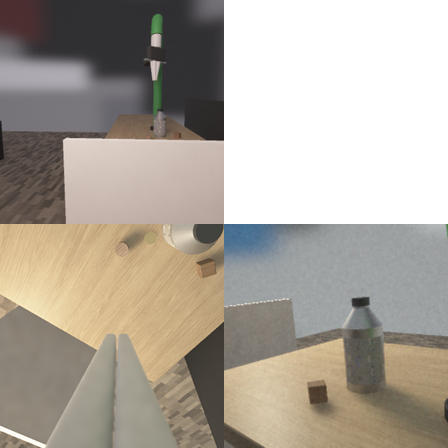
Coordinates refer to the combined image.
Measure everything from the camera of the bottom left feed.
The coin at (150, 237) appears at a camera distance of 326 mm.
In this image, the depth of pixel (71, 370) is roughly 742 mm.
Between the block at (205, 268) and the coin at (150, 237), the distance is 122 mm.
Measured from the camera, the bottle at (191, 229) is 202 mm away.
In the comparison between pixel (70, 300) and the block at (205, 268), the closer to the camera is the block at (205, 268).
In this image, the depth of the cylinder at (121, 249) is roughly 323 mm.
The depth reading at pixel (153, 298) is 396 mm.
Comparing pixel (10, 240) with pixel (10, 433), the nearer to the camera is pixel (10, 240).
